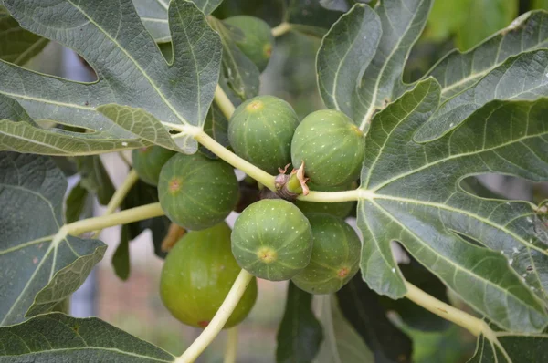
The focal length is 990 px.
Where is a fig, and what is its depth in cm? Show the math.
Location: (203, 278)
Edge pixels: (201, 231), (205, 326)
Size in the image = √((205 − 201)² + (326 − 231)²) = 95 px
Real size ≈ 5.1 cm
Distance = focal length × real size ÷ size in the image = 990 × 5.1 ÷ 95 = 53.1 cm
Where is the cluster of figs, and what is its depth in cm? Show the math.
Location: (267, 219)
Edge pixels: (195, 326), (269, 30)
Size in the image = √((269 − 195)² + (326 − 30)²) = 305 px
Real size ≈ 14.8 cm
Distance = focal length × real size ÷ size in the image = 990 × 14.8 ÷ 305 = 48.0 cm
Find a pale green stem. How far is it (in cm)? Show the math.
Location: (112, 219)
Edge pixels: (57, 233), (162, 209)
Size in the image = √((162 − 57)² + (233 − 209)²) = 108 px
Real size ≈ 5.6 cm
Distance = focal length × real size ÷ size in the image = 990 × 5.6 ÷ 108 = 51.3 cm
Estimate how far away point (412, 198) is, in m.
0.463
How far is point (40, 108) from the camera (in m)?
0.479
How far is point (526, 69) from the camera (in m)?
0.463
